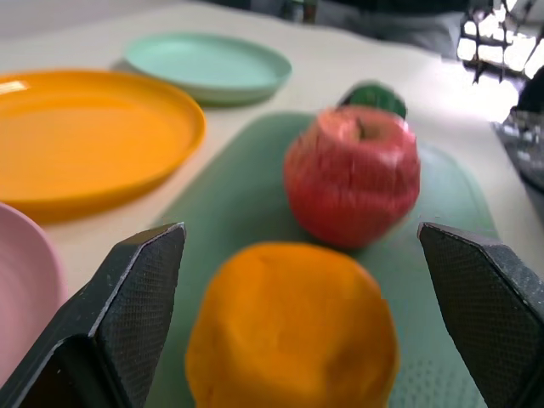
Prompt: Depth estimate for the spot at (196, 88), please.
(1) 12.6 inches
(2) 8.6 inches
Response: 1

Prompt: How far off is the spot at (246, 54) from whoever took this picture?
(1) 9.4 inches
(2) 18.1 inches
Response: 2

Prompt: Depth of the spot at (424, 235) from the viewer?
(1) 3.8 inches
(2) 8.4 inches
(3) 0.8 inches
(4) 1.8 inches
Response: 1

Prompt: Need depth of the spot at (490, 394) from the camera.
(1) 2.7 inches
(2) 10.1 inches
(3) 19.7 inches
(4) 5.2 inches
Response: 1

Prompt: Guess how far the spot at (167, 163) is from the lens.
(1) 5.1 inches
(2) 17.5 inches
(3) 9.4 inches
(4) 2.8 inches
Response: 3

Prompt: From the camera's point of view, which is nearer: the spot at (297, 389) or the spot at (25, 303)?
(1) the spot at (25, 303)
(2) the spot at (297, 389)
Response: 2

Prompt: Quick check: how far is the spot at (196, 88) from the spot at (297, 389)?
(1) 11.6 inches
(2) 40.4 inches
(3) 21.6 inches
(4) 6.2 inches
Response: 1

